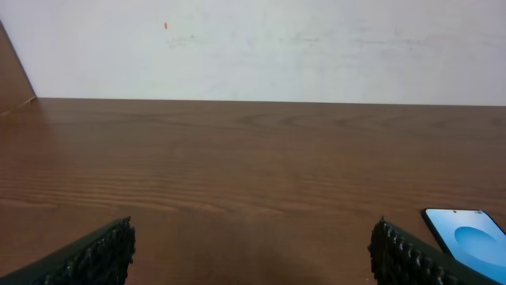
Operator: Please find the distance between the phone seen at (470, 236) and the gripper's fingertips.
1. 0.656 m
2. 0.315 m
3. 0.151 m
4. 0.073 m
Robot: 2
